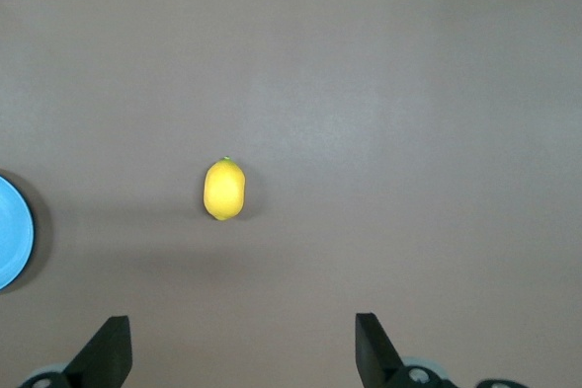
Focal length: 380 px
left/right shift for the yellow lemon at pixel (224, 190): left 4.7 cm
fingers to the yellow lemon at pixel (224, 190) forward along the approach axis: 37.0 cm
